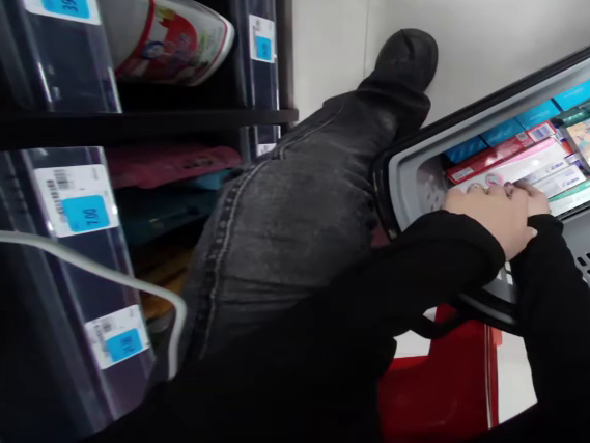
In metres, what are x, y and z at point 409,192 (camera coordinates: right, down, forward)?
(0.101, -0.035, 0.330)

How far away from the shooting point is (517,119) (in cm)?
36.7

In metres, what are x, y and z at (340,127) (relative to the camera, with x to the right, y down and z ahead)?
(0.035, -0.119, 0.338)

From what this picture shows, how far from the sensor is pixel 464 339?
40.6 cm

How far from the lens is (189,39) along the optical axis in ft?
1.611

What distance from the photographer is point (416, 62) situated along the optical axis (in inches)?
19.61

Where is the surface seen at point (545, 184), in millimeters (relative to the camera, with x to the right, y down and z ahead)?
(376, -70, 444)

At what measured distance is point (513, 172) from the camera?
409 millimetres

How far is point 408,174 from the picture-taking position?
0.320 metres

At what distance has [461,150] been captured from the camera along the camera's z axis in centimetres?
42.5

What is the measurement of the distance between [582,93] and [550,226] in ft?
0.808

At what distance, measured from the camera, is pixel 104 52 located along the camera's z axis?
37.3cm

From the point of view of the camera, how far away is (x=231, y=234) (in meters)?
0.252
